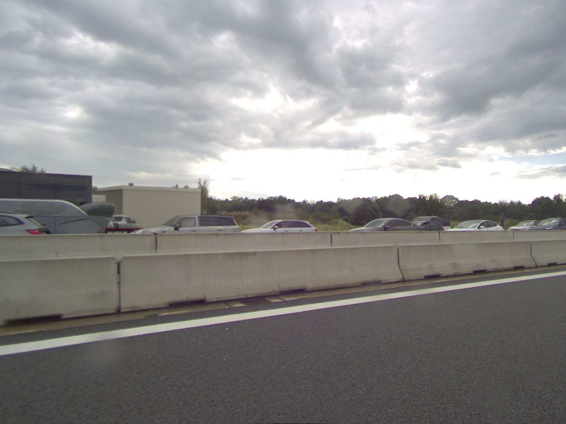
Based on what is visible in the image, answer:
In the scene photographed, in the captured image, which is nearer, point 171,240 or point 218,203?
point 171,240

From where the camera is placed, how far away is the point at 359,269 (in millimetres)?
7710

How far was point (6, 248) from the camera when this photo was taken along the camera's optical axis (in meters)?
8.41

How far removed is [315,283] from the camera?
7021 millimetres

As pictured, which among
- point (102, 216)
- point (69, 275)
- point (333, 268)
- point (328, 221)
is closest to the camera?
point (69, 275)

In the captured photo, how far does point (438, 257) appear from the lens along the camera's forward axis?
8995 millimetres

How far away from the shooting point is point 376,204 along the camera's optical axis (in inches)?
2768

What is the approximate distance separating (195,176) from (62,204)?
342 inches

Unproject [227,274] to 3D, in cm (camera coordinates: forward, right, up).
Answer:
(630, -99, -108)

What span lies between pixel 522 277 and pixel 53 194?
19.0 meters

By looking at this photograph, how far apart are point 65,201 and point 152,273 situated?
46.5 feet

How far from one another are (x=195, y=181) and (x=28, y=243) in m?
16.0

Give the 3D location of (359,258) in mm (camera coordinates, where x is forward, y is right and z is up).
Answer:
(7762, 1731, -1014)

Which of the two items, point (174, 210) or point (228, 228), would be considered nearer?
point (228, 228)

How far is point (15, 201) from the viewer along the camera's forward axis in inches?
640

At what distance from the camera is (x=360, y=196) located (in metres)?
72.4

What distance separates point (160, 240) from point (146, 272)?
179 inches

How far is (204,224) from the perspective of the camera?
12.8 meters

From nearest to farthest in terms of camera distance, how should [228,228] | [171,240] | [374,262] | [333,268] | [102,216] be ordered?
[333,268]
[374,262]
[171,240]
[228,228]
[102,216]

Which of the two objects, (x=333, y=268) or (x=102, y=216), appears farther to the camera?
(x=102, y=216)

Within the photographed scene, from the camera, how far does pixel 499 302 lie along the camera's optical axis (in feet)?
19.4

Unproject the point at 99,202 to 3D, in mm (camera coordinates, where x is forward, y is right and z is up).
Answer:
(17774, -9097, 472)

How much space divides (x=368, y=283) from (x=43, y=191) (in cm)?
1608
